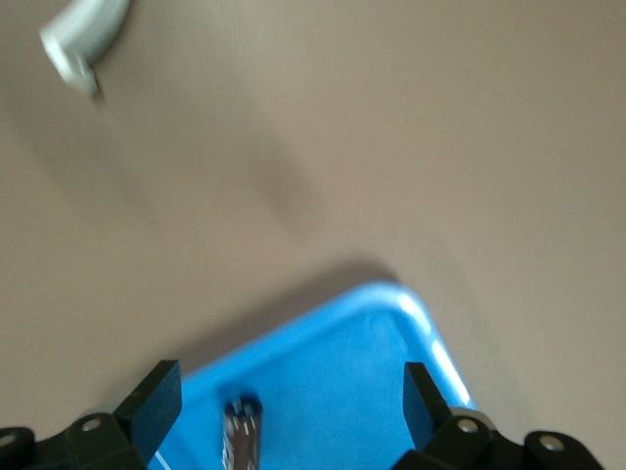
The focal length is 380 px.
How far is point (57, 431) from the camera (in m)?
0.29
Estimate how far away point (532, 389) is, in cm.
30.2
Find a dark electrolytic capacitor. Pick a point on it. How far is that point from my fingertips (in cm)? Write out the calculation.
Where the fingertips would meet: at (292, 382), depth ~ 16.4 cm
Dark electrolytic capacitor: at (245, 411), depth ~ 27.9 cm
Ahead = object depth - fingertip depth = 27.9 - 16.4 = 11.5 cm
Right of the fingertips ~ -4.2 cm
Down from the fingertips ~ 6.5 cm
Straight-line distance = sqrt(ahead**2 + right**2 + down**2) = sqrt(11.5**2 + (-4.2)**2 + 6.5**2) = 13.9 cm
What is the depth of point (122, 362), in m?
0.29
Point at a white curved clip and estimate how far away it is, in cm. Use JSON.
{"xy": [83, 29], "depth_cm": 22.7}
